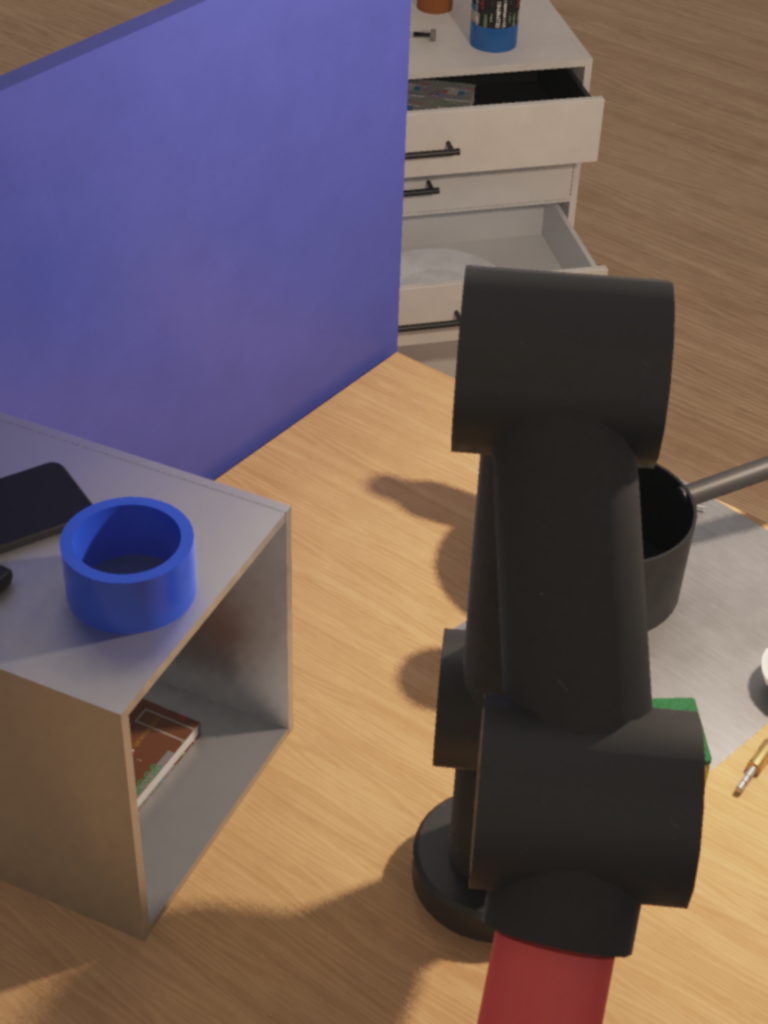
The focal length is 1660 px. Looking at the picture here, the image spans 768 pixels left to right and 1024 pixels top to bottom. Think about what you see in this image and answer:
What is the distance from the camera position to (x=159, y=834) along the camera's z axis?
133.2cm

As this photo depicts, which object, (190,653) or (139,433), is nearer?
(190,653)

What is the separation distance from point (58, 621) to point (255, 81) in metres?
0.580

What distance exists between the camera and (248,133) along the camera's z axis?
1.520m

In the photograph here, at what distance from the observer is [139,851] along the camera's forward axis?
120.1 centimetres

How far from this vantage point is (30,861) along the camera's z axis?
49.86 inches

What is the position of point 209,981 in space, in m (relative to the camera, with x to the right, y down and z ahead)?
(-0.130, 0.350, 1.237)

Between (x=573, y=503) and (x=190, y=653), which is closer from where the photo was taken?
(x=573, y=503)

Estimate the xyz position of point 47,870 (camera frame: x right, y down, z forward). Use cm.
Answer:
(-25.6, 27.3, 126.3)

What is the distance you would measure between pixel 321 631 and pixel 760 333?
1.848m

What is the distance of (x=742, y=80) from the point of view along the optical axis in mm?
4004

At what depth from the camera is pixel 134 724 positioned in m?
1.401

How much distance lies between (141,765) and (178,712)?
0.264 feet

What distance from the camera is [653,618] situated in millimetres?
1534

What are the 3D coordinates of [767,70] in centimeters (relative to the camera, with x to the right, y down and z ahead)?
(93.7, -107.9, 405.2)

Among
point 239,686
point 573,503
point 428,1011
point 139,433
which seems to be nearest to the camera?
point 573,503

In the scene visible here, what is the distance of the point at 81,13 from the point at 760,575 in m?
3.121

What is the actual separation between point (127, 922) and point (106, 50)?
0.686 metres

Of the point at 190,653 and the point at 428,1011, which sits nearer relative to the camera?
the point at 428,1011

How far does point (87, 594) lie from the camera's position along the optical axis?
1148 millimetres

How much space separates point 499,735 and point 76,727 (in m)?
0.421

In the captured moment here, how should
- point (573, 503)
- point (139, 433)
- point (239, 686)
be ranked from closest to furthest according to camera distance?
1. point (573, 503)
2. point (239, 686)
3. point (139, 433)

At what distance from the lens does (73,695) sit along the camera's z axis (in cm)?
111.6
